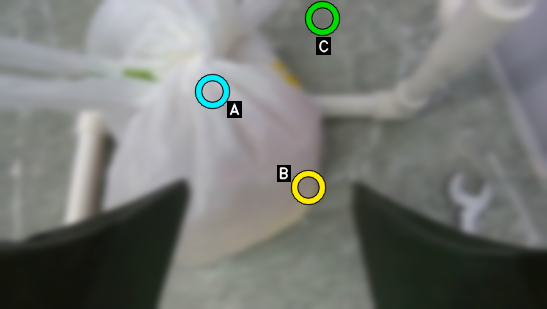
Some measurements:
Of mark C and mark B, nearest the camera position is mark B.
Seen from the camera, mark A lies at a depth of 20 cm.
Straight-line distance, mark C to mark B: 24 cm.
